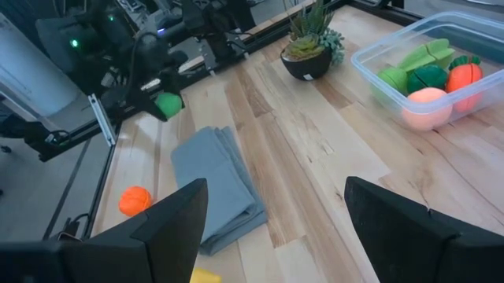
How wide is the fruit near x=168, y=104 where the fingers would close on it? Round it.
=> 4 cm.
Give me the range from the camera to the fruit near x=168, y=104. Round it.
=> 48 cm.
